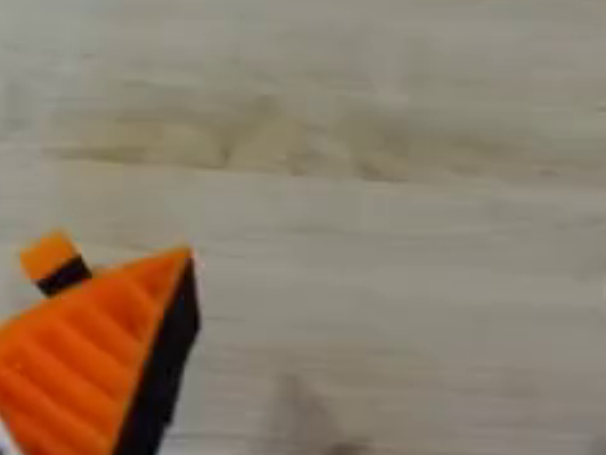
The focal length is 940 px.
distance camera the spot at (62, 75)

503 millimetres

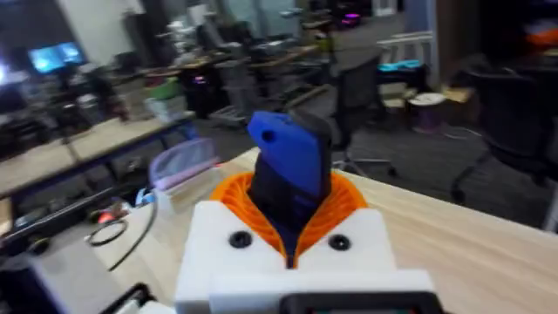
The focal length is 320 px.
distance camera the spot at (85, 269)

366 millimetres

